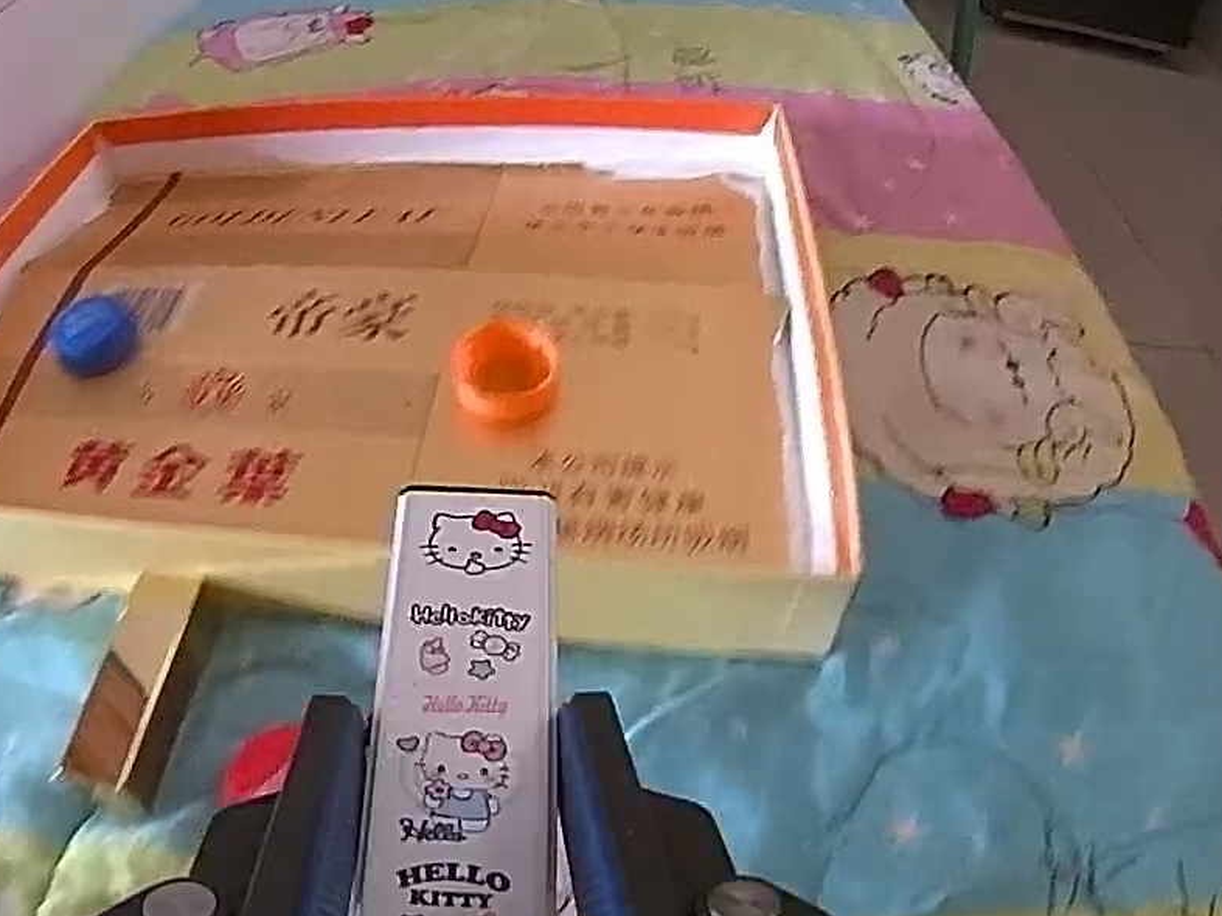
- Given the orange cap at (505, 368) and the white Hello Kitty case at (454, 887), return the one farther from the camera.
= orange cap
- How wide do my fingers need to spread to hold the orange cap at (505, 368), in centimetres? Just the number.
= 3.1
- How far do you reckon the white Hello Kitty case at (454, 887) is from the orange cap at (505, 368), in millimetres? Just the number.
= 194
